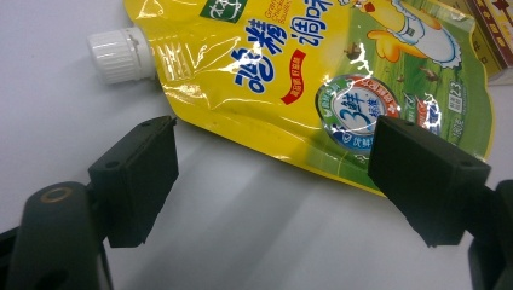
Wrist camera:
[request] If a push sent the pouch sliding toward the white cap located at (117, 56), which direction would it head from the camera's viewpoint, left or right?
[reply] left
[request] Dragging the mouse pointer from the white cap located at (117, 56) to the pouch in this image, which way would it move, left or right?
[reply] right
